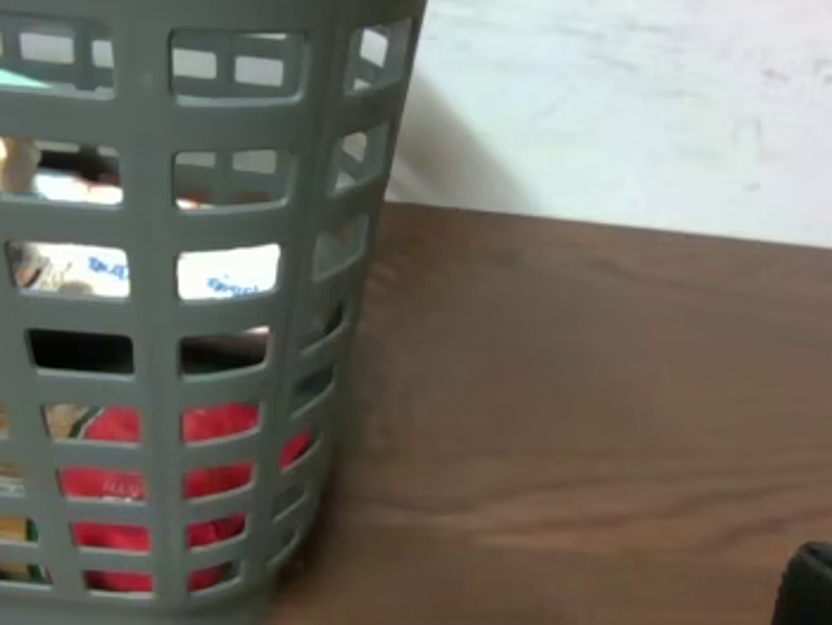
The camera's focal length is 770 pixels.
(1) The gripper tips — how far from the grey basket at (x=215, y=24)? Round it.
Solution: 10 cm.
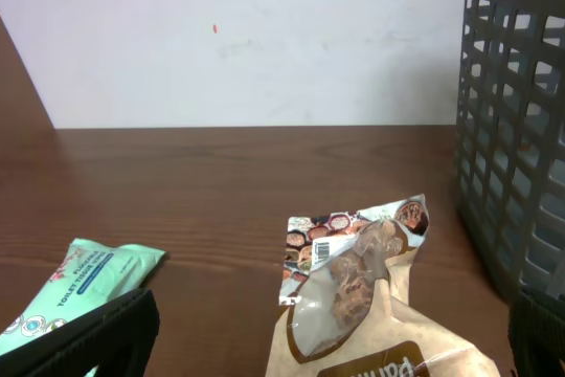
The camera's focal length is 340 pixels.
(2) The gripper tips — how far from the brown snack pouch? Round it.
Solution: 15 cm.
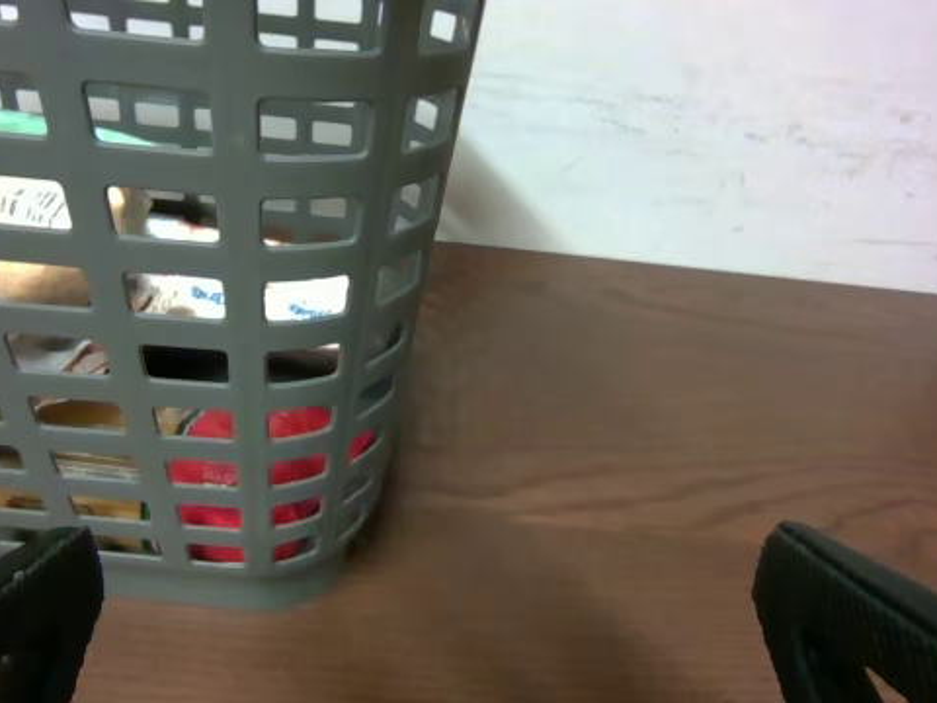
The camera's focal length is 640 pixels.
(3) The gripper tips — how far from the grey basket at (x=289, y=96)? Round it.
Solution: 10 cm.
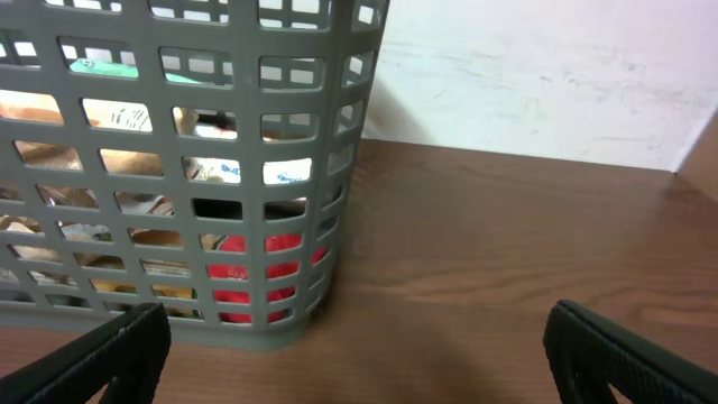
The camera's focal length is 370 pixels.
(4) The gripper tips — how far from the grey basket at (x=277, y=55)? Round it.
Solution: 10 cm.
